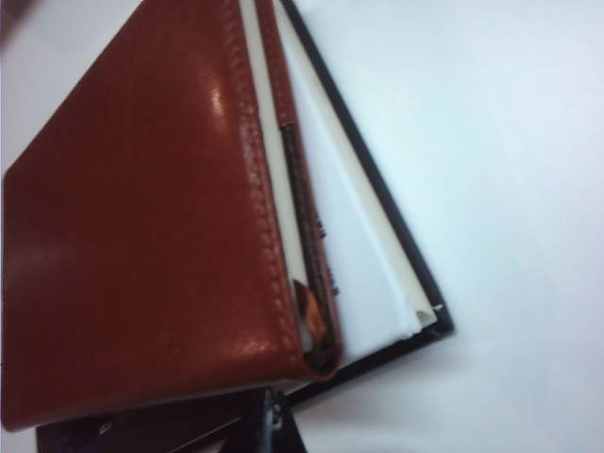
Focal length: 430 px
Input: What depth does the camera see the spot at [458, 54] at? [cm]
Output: 12.5 centimetres
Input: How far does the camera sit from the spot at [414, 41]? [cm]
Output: 13.6 centimetres
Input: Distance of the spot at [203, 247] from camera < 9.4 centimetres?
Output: No
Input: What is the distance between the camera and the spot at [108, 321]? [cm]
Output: 15.5 centimetres
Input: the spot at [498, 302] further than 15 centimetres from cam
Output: No
